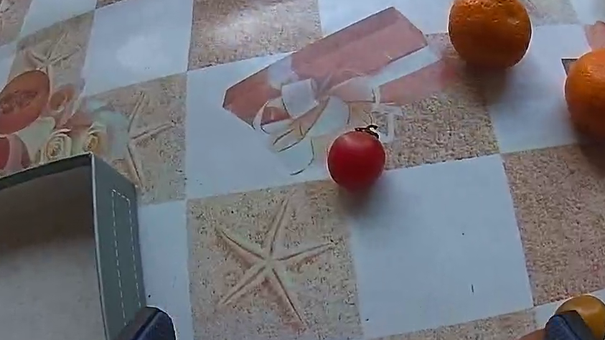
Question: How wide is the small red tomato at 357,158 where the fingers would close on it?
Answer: 0.021 m

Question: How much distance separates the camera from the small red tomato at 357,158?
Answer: 0.160 m

